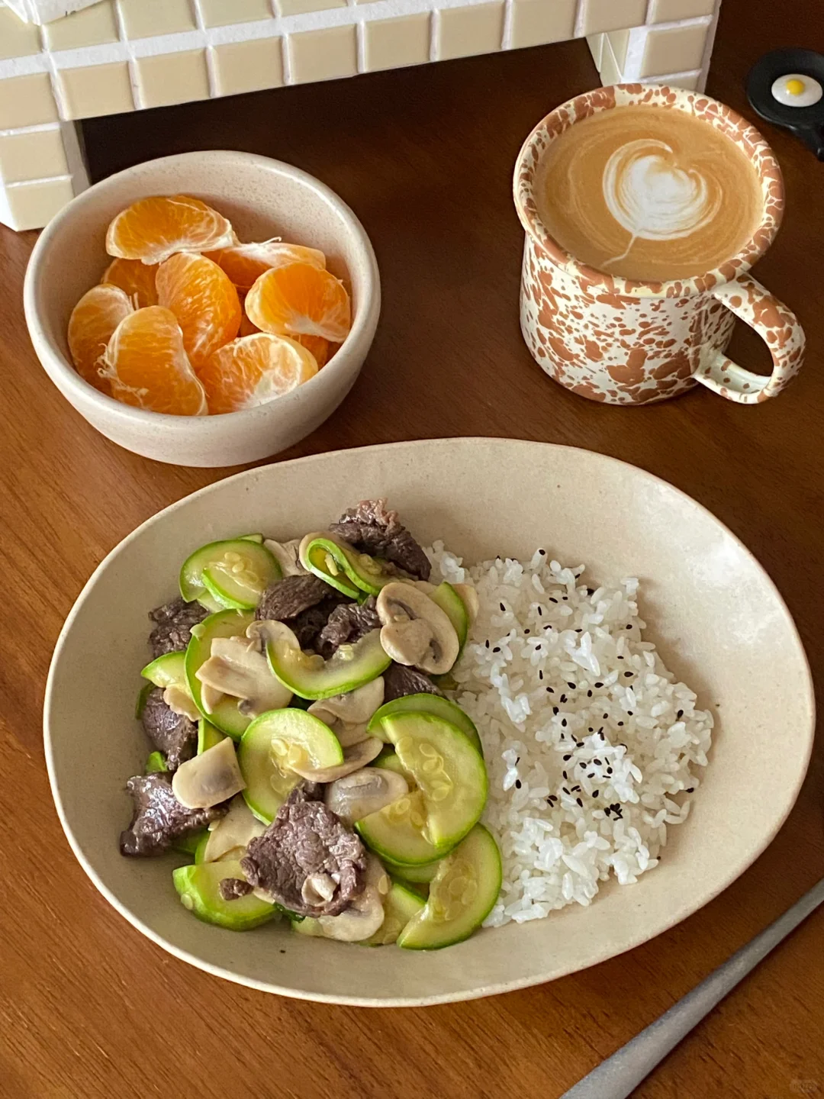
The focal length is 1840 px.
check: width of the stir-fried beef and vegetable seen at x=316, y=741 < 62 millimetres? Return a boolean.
False
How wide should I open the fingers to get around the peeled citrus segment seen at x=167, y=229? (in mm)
23 millimetres
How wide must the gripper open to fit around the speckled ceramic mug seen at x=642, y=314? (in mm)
97 millimetres
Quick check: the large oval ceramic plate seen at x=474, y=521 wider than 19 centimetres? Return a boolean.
True
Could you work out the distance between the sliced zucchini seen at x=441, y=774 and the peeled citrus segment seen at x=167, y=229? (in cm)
23.2 centimetres
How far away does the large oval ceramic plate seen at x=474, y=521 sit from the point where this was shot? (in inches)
25.1 inches
